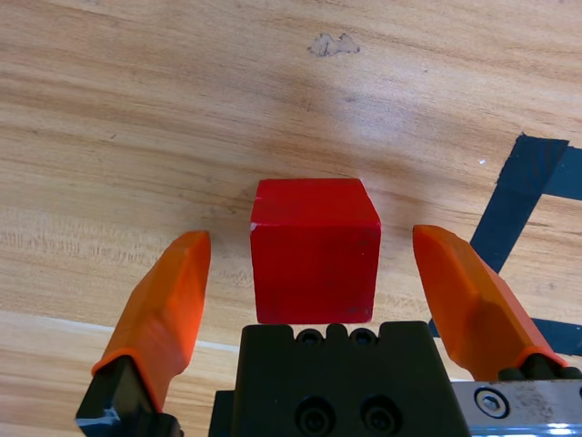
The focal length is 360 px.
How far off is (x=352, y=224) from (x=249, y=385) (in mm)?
53

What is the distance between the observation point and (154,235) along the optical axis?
15.6cm

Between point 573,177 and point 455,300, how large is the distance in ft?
0.276

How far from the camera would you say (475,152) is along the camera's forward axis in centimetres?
13.8

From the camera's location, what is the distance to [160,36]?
12.1 centimetres

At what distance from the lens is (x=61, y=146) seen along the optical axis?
13.8 cm

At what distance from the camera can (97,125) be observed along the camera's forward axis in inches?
5.29

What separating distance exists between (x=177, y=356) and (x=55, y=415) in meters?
0.174

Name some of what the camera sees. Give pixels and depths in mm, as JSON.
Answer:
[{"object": "tape rectangle", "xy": [536, 209], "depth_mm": 149}, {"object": "red cube", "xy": [314, 248], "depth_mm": 107}]

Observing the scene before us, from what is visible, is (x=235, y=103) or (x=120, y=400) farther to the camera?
(x=235, y=103)

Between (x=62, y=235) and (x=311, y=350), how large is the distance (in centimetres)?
13.4

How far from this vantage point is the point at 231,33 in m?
0.120

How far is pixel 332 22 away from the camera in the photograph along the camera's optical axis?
4.66 inches

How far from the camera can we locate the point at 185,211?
0.493ft

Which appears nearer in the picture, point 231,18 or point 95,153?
point 231,18

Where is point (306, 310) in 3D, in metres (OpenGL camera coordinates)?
(0.005, -0.029, -0.117)

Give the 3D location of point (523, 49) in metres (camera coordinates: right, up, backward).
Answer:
(0.080, 0.059, -0.121)

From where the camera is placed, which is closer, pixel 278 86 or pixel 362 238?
pixel 362 238
